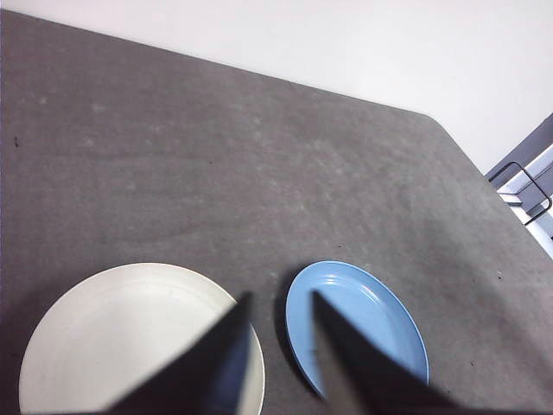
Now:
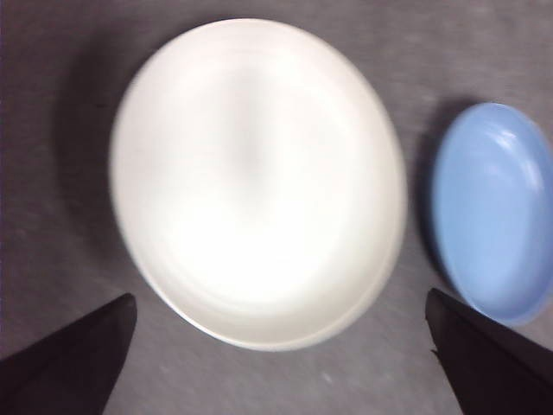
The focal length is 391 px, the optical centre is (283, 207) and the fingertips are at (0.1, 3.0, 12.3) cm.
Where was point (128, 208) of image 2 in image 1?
out of view
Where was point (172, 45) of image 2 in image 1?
[58, 301]
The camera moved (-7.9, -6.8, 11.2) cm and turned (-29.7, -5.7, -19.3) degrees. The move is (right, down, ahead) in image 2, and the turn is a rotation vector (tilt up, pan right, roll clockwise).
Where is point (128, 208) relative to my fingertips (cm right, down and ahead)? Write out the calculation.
In image 1: out of view, so can't triangulate
Depth by eye ~ 21.1 cm
Right of the camera = (x - centre x) * depth / focal length = (128 - 283) * 21.1 / 391 = -8.4 cm
Down from the camera = (y - centre y) * depth / focal length = (208 - 207) * 21.1 / 391 = 0.1 cm
From the fingertips = (right, down, depth) - fingertips = (-8.4, 0.1, 21.1) - (0.1, 3.0, 12.3) = (-8.5, -2.9, 8.8) cm
Would the fingertips close on that exact spot? no
